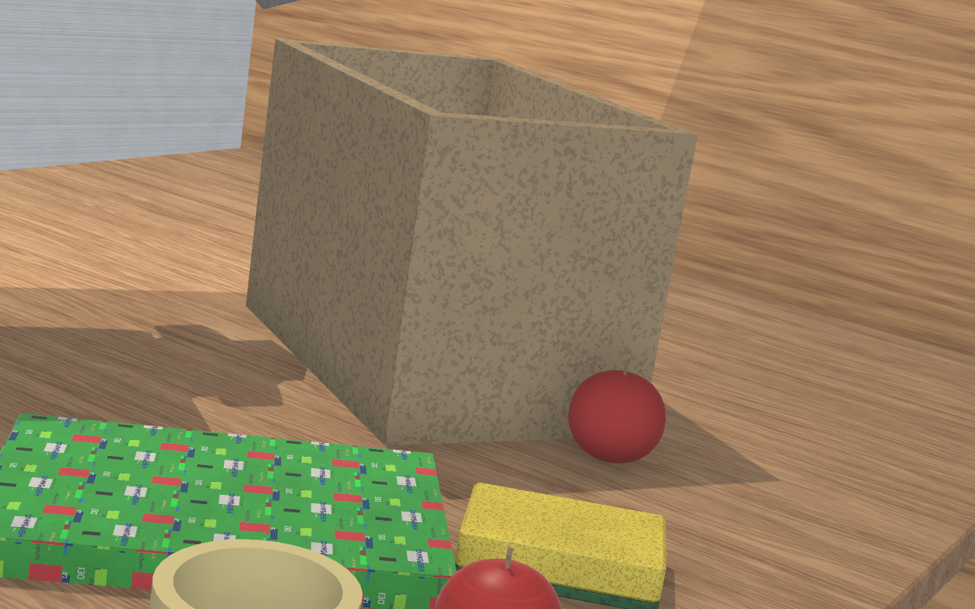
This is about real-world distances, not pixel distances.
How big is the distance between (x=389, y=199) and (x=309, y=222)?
0.479ft

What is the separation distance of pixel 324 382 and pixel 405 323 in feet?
0.460

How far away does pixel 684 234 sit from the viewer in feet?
5.255

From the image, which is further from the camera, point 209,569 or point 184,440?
point 184,440

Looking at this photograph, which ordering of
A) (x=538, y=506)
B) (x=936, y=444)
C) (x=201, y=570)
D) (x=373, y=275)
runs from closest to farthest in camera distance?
(x=201, y=570)
(x=538, y=506)
(x=373, y=275)
(x=936, y=444)

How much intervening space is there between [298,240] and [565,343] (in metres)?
0.235

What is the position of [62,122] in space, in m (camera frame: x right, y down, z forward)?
(-1.200, -0.515, 4.348)

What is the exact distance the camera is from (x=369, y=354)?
3.396 ft

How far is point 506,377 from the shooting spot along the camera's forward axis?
103.6 centimetres

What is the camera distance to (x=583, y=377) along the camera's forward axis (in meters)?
1.065

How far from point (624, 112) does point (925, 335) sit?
1.720ft

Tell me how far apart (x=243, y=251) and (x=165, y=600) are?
0.787 meters

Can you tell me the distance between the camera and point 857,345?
143.3cm

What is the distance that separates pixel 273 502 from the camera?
0.847 metres

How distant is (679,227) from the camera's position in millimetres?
1061

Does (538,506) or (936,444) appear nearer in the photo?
(538,506)

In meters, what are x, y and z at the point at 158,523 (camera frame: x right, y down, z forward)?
(-0.171, 0.114, 0.800)

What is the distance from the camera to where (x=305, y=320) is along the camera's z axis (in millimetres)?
1143

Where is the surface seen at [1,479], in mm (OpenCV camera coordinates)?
(-259, 94, 823)

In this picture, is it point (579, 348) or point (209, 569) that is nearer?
point (209, 569)

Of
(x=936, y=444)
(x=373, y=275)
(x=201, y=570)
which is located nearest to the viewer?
(x=201, y=570)

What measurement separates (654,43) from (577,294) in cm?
61.7

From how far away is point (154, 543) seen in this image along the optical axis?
778 millimetres
